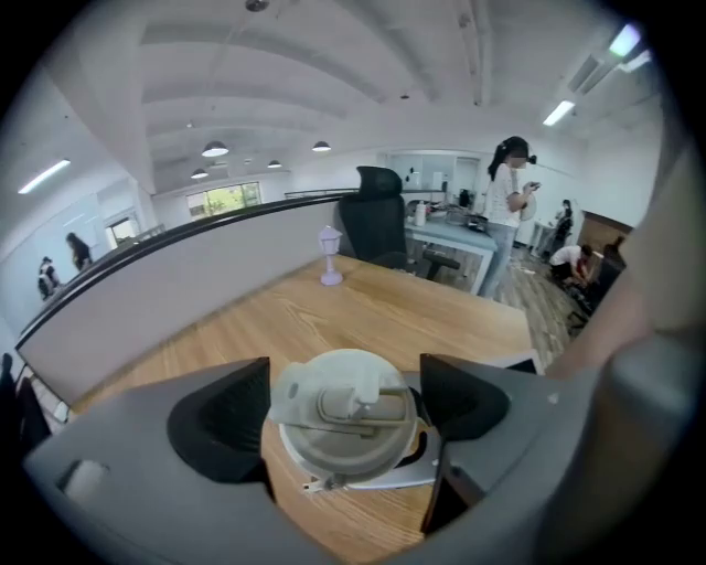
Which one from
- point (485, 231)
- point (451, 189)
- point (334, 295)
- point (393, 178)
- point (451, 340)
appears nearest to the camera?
point (451, 340)

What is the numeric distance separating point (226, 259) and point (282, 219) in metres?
0.243

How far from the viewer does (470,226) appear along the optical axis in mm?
1156

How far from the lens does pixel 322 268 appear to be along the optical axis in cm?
66.1

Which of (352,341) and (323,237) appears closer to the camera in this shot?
(352,341)

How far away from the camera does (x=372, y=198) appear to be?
83.4cm

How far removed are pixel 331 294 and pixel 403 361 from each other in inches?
11.24

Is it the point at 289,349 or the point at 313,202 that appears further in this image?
the point at 313,202

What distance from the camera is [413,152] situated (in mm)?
4283

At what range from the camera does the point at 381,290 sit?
51.2 centimetres

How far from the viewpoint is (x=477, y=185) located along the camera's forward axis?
12.603 feet

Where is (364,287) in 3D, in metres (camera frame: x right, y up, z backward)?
(0.054, -0.026, -0.532)

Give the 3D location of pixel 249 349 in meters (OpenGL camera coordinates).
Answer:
(-0.223, -0.160, -0.329)

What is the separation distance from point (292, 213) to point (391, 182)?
603 mm

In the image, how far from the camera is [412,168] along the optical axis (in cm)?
481.5

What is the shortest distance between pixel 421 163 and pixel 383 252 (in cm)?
555.0

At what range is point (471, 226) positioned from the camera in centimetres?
115.2

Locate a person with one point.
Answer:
(510, 199)
